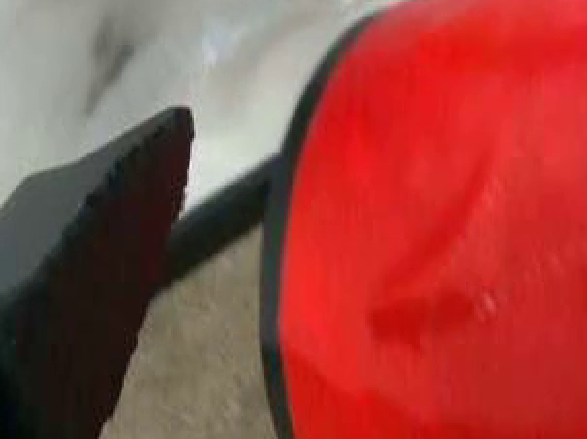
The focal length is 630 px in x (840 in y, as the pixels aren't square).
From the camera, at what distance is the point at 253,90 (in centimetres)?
47.5

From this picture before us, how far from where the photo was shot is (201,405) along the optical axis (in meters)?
0.493

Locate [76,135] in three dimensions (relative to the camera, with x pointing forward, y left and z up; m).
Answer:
(0.298, 0.095, 0.029)

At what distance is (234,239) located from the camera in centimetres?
54.7

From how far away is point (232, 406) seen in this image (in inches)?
19.34

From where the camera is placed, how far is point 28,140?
0.897 feet

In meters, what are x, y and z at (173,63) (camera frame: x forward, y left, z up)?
(0.349, 0.063, 0.064)

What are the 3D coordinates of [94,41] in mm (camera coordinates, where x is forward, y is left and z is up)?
(286, 86, 59)

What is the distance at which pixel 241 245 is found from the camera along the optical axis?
1.805 ft

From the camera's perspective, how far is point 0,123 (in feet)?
0.849

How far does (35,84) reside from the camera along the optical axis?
266mm

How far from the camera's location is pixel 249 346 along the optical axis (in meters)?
0.512
